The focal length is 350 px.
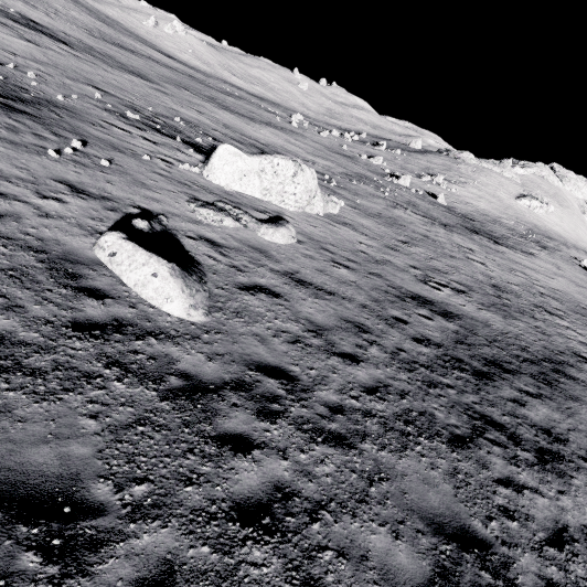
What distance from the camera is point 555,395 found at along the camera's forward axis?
12129 mm

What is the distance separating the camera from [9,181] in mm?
9081

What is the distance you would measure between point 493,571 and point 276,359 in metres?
4.90

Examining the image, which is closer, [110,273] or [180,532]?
[180,532]

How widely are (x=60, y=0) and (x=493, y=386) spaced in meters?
73.4

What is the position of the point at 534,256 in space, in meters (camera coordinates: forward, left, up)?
(41.82, -28.52, 4.33)

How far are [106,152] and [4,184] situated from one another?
535 cm

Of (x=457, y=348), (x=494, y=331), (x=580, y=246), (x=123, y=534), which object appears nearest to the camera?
(x=123, y=534)

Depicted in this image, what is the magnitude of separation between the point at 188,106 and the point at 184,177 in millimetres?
19742

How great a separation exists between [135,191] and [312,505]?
1080cm

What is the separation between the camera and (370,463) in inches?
237

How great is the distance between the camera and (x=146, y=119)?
2064 centimetres

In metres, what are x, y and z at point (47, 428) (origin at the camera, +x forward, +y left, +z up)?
(4.40, 3.07, -1.70)

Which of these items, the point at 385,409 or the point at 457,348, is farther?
the point at 457,348

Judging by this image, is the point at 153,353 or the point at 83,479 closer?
the point at 83,479

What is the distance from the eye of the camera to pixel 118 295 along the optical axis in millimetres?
7153

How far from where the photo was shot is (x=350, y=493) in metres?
5.34

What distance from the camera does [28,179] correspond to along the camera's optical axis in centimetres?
955

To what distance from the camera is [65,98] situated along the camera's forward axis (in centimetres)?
1724

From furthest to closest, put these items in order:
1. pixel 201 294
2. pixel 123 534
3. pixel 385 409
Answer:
pixel 201 294
pixel 385 409
pixel 123 534

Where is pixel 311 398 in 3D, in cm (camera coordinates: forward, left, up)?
(687, -36, -207)

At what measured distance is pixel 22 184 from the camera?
30.2ft

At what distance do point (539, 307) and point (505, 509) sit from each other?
63.0 ft
